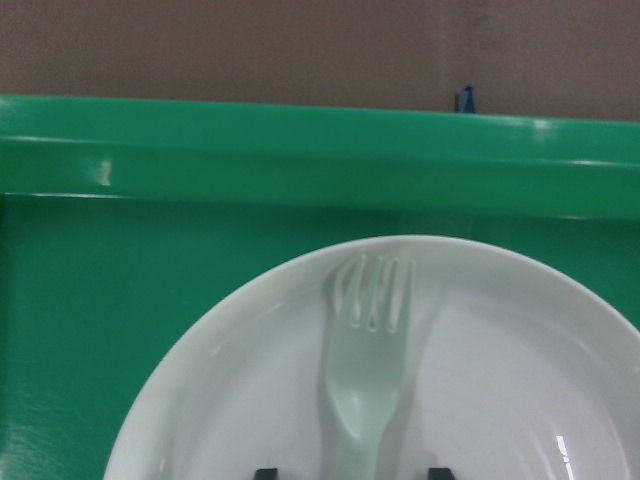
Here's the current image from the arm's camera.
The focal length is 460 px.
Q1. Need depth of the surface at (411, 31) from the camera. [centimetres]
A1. 16.7 cm

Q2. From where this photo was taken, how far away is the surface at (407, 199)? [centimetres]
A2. 15.2 cm

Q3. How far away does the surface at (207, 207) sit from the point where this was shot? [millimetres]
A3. 159 mm

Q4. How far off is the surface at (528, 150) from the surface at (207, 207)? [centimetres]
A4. 10.2 cm

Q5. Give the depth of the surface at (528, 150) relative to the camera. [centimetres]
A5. 13.0 cm

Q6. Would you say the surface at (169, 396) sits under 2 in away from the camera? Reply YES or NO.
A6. NO

